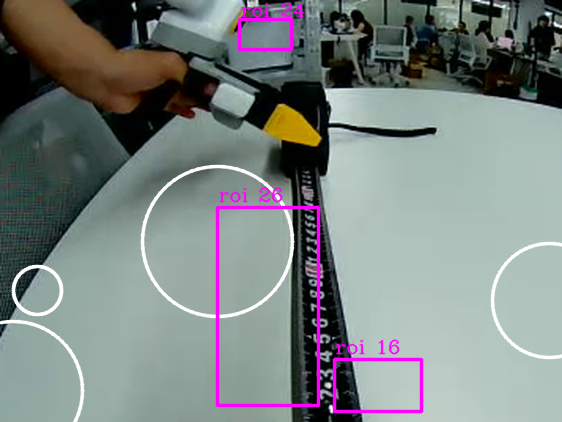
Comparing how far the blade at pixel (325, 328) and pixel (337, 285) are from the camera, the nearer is the blade at pixel (325, 328).
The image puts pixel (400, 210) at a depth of 25 centimeters.
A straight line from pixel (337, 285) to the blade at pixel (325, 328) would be 3 centimeters long.
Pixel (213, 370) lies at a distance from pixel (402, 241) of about 15 centimeters.
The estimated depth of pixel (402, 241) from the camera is 22 centimeters.
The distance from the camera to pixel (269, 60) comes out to 124 centimeters.
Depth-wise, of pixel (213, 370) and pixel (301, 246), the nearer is pixel (213, 370).
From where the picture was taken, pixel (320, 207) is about 25 centimeters away.
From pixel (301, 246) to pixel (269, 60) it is 121 centimeters.
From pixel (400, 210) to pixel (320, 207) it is 6 centimeters.
